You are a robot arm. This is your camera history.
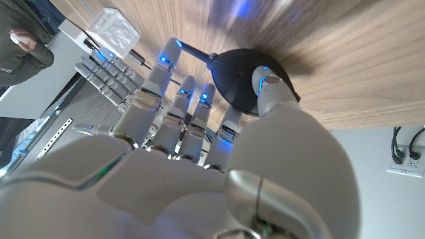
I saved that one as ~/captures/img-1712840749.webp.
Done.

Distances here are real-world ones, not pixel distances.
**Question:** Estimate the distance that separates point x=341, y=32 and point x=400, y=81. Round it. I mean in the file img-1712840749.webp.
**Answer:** 5 cm

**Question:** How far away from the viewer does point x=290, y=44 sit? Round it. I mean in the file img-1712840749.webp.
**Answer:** 13 cm

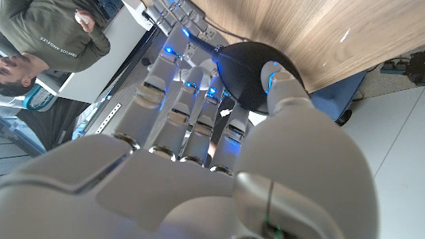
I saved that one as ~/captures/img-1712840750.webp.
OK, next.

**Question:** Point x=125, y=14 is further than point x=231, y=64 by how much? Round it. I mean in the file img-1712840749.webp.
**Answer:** 14 cm

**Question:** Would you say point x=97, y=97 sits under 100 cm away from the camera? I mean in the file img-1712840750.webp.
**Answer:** No

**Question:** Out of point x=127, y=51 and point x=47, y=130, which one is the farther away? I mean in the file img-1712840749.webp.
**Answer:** Point x=47, y=130

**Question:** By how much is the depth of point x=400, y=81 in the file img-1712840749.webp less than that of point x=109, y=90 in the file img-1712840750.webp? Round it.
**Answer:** 209 cm

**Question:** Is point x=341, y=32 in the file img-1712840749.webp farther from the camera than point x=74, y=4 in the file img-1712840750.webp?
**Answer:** No

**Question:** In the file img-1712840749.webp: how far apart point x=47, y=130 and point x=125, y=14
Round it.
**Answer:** 230 cm

